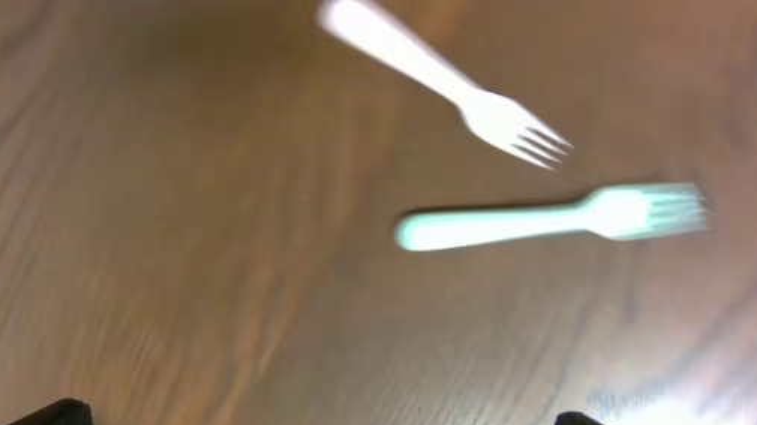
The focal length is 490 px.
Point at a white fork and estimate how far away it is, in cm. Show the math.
Pixel: (627, 211)
Edges: (395, 229), (703, 207)
Apparent size = √((703 - 395)² + (229 - 207)²) = 309 px
Real size ≈ 17.0 cm
Distance from the camera = focal length · real size / apparent size = 490 · 17.0 / 309 = 27.0 cm
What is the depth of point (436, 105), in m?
0.291
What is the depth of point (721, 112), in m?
0.261
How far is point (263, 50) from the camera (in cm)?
31.0
